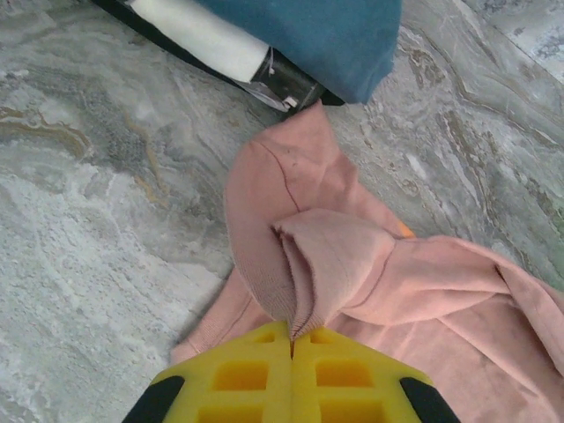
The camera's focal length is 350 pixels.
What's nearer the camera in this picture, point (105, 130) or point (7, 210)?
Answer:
Point (7, 210).
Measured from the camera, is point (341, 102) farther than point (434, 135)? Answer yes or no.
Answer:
No.
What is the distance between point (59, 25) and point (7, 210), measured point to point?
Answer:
127 millimeters.
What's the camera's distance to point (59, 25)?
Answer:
227 millimeters.
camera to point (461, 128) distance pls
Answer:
395 millimeters.
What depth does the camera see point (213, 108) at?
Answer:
266 millimeters.
